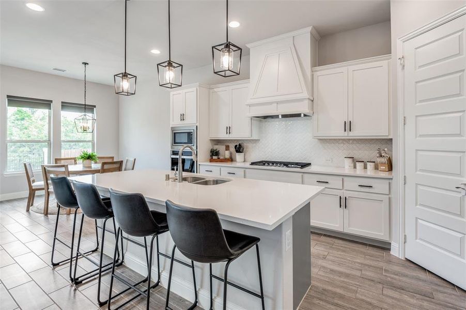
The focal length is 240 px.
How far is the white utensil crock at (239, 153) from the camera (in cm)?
464.8
